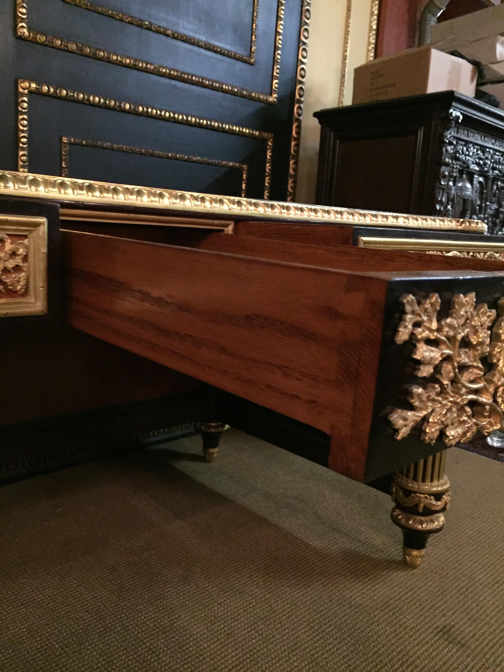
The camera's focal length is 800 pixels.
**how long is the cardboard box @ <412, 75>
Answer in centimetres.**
around 45.0 cm

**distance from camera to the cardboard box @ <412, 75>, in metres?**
around 2.928 m

